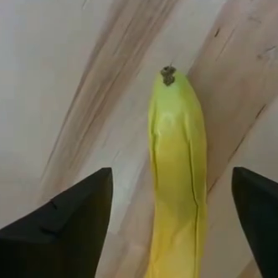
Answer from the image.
Q: What's the camera's distance to the yellow banana seen at x=177, y=178 in cm? Leave out the unit.
A: 10.9
